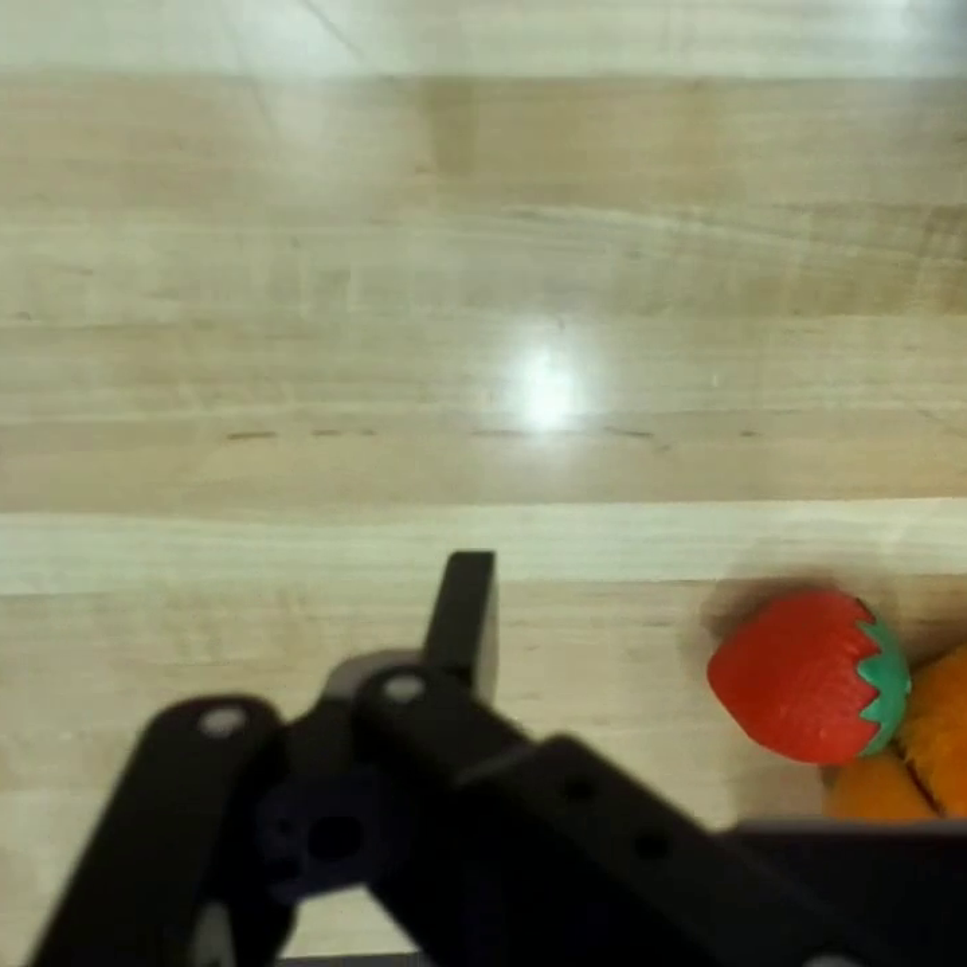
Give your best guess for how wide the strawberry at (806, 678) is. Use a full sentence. The physical width of the strawberry at (806, 678) comes out to 4.7 cm.
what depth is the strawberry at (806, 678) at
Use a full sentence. The strawberry at (806, 678) lies at roughly 24.7 cm from the camera.
